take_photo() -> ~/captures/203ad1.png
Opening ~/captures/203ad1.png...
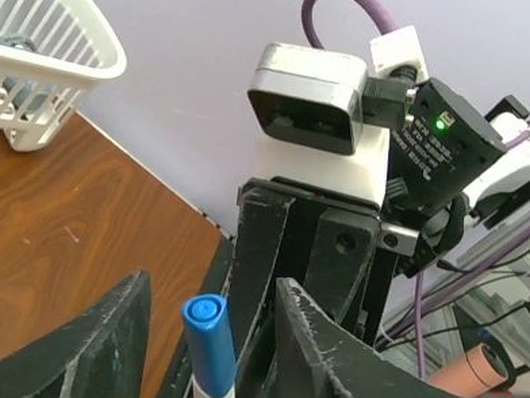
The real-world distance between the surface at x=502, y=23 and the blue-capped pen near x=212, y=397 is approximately 70.4 cm.
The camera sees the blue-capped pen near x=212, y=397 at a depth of 15.3 cm.
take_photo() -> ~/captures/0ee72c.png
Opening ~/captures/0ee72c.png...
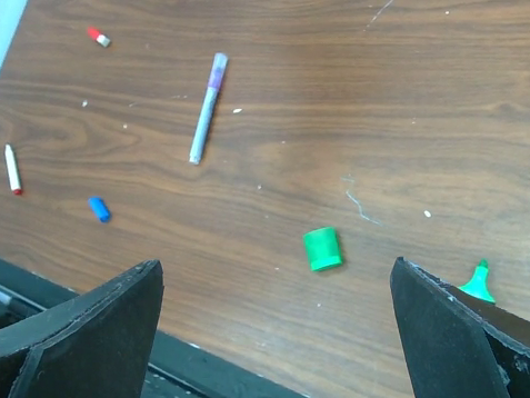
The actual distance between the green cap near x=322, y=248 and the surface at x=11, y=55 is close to 60.0 cm.
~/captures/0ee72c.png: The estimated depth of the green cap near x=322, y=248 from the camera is 34.5 cm.
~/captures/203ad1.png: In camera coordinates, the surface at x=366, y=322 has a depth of 24.3 cm.
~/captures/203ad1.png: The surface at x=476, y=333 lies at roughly 135.5 cm from the camera.
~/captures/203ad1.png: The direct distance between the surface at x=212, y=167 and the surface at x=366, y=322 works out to 64.3 cm.
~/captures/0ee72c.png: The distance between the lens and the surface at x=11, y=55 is 67.7 cm.
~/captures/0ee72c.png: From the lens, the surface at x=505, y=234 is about 30.1 cm away.
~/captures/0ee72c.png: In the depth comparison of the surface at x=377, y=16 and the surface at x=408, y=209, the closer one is the surface at x=408, y=209.
